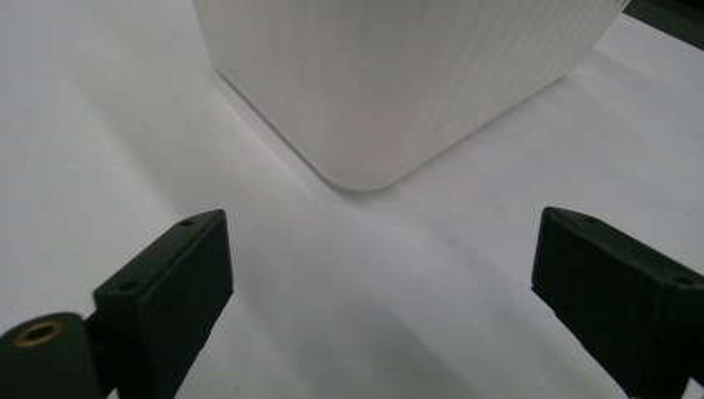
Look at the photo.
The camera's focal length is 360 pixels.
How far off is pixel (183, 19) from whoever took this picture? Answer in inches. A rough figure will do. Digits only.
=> 9
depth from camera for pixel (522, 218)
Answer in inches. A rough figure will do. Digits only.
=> 7
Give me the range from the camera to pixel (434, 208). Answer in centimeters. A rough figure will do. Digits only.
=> 16
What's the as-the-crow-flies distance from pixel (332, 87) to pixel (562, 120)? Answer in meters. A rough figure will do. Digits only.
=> 0.17
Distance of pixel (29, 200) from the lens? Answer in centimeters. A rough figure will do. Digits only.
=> 13
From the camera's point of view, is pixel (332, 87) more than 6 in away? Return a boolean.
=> False
